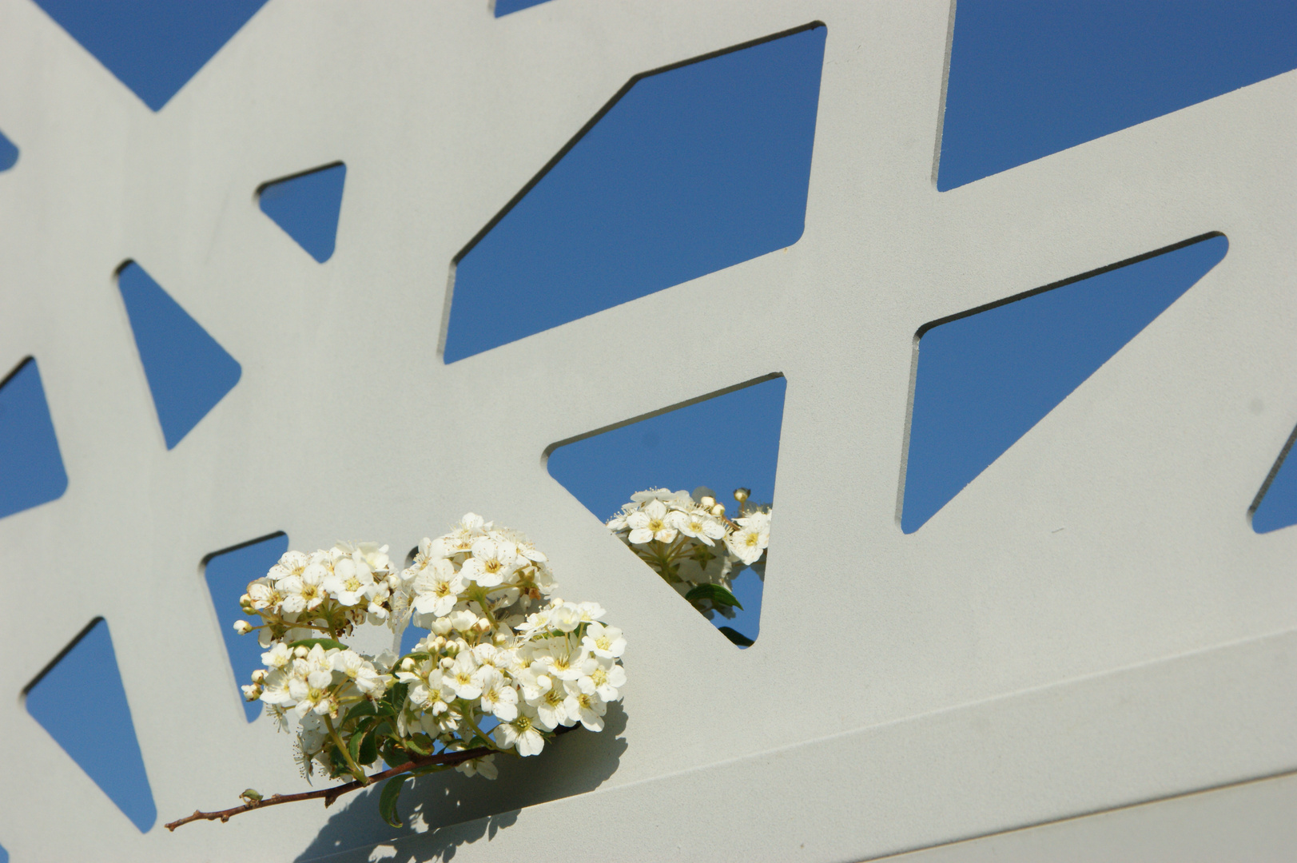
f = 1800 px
**Question:** Measure how far the brown branch near (x=352, y=784) and the white flower cluster near (x=445, y=669) are from each other. Measure in cm.
**Answer:** 4.7

**Question:** I need the length of the white flower cluster near (x=445, y=669). Measure in cm.
**Answer:** 9.7

**Question:** i need the depth for the brown branch near (x=352, y=784)
Measure in cm.
**Answer:** 46.0

**Question:** please estimate depth for the white flower cluster near (x=445, y=669)
Measure in cm.
**Answer:** 43.9

